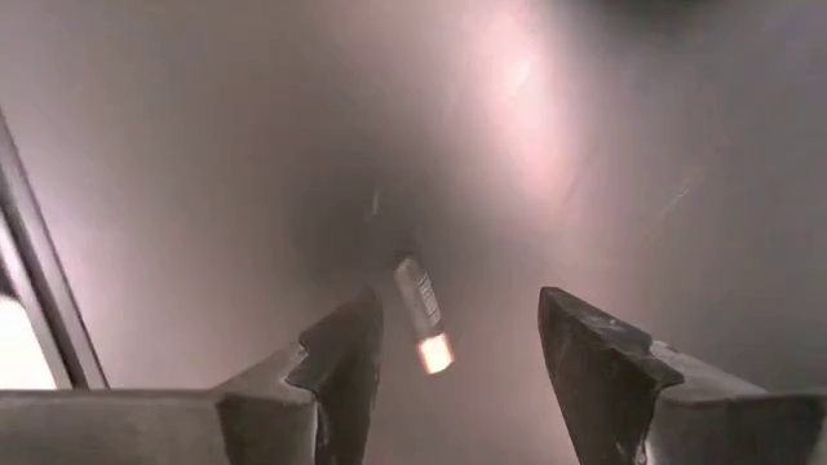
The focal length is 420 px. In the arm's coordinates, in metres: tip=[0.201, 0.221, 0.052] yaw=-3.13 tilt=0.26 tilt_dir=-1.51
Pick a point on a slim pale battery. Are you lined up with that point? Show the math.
Slim pale battery: at (411, 278)
Where the gripper would land: (446, 267)
Gap right in the image ≈ -0.014 m
Gap up in the image ≈ -0.004 m
Image right, in the arm's axes = (cos(yaw), sin(yaw)) = (cos(-3.13), sin(-3.13)) = (-1.000, -0.012)
Image up, in the arm's axes = (-sin(yaw), cos(yaw)) = (0.012, -1.000)
Move = gap right × image right + gap up × image up = -0.014 × (-1.000, -0.012) + (-0.004) × (0.012, -1.000) = (0.014, 0.004) m
Target = tip + move = (0.201, 0.221) + (0.014, 0.004) = (0.215, 0.225) m
Length of the move = √(0.014² + 0.004²) = 0.015 m
Lined up (within 0.02 m)? 0.015 < 0.02, so yes
